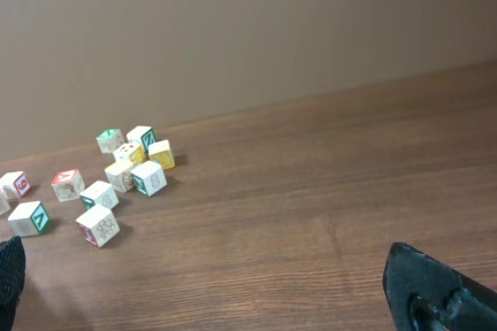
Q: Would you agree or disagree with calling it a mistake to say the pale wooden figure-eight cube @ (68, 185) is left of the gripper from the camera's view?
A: disagree
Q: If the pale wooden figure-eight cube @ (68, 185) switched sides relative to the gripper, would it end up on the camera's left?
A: no
